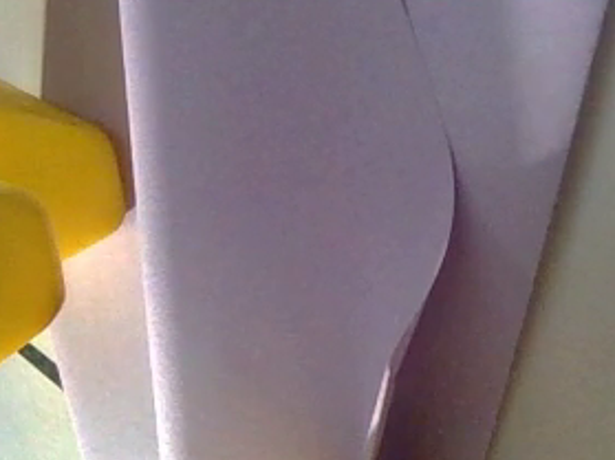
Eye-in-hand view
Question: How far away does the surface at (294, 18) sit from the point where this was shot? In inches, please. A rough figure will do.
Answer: about 4 in

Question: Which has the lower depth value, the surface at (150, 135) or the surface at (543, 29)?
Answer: the surface at (543, 29)

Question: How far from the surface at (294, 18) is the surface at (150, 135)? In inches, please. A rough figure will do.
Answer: about 1 in

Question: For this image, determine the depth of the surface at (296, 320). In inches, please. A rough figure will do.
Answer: about 4 in

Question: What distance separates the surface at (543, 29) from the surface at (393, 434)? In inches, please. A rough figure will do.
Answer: about 2 in

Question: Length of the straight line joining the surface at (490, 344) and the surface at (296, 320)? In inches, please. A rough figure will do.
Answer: about 1 in

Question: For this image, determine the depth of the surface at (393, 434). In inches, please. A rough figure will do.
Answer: about 4 in

